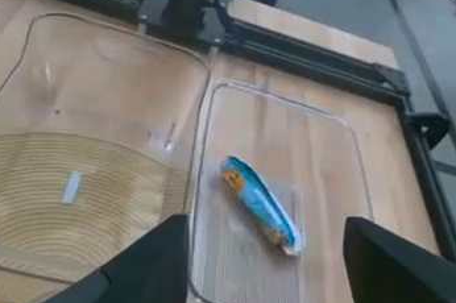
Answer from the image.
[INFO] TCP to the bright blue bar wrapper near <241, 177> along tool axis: 32.0 cm
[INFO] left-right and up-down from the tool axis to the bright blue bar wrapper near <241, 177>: 0.6 cm to the right, 10.3 cm down
